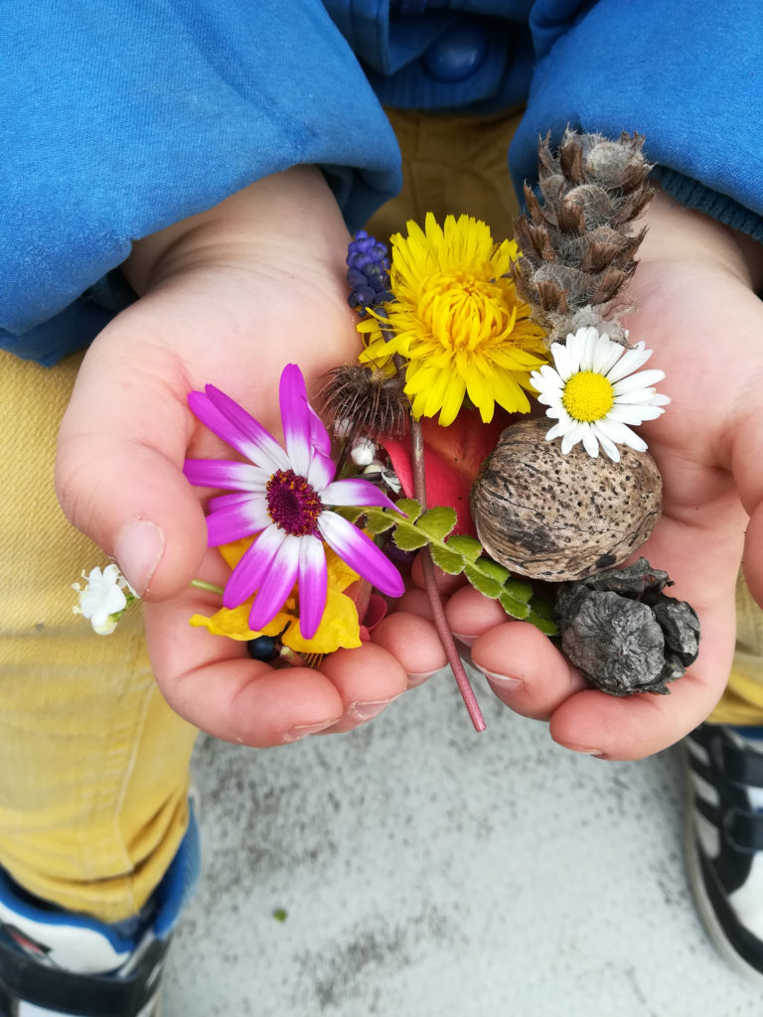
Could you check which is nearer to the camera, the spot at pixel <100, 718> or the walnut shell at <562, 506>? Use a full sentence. Between the spot at pixel <100, 718> and the walnut shell at <562, 506>, the lens is nearest to the walnut shell at <562, 506>.
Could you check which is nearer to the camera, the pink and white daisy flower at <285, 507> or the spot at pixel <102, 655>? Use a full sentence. Between the pink and white daisy flower at <285, 507> and the spot at pixel <102, 655>, the lens is nearest to the pink and white daisy flower at <285, 507>.
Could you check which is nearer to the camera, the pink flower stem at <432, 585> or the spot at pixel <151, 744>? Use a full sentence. Between the pink flower stem at <432, 585> and the spot at pixel <151, 744>, the lens is nearest to the pink flower stem at <432, 585>.
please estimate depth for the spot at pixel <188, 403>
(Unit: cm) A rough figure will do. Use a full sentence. From the viewpoint of this photo, the spot at pixel <188, 403> is 21 centimeters away.
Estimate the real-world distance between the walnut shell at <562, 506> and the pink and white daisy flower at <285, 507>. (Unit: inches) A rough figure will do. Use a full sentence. Measured in 3D, the distance from the walnut shell at <562, 506> to the pink and white daisy flower at <285, 507> is 2 inches.
